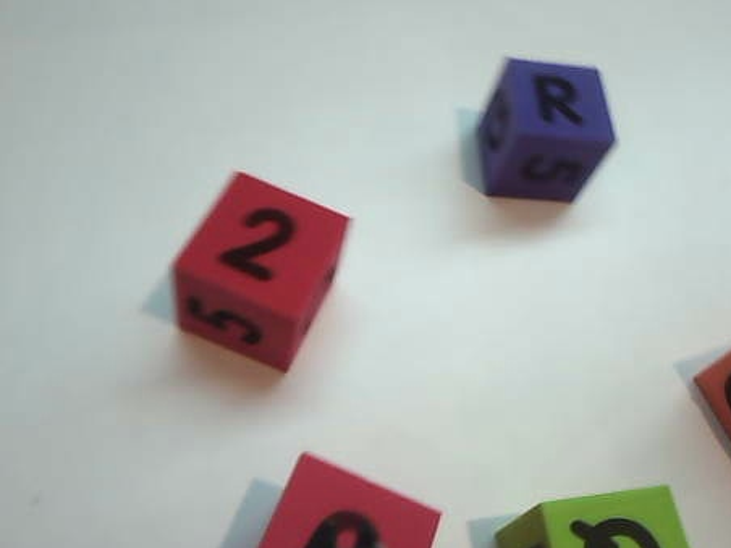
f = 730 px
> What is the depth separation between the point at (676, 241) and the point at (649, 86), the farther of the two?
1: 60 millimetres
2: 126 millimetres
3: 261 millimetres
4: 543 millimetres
1
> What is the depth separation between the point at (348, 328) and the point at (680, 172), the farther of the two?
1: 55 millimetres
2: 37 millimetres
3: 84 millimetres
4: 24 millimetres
3
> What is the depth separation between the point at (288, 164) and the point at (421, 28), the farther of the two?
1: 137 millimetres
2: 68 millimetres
2
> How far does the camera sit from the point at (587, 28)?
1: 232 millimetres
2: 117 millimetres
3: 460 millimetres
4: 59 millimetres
3
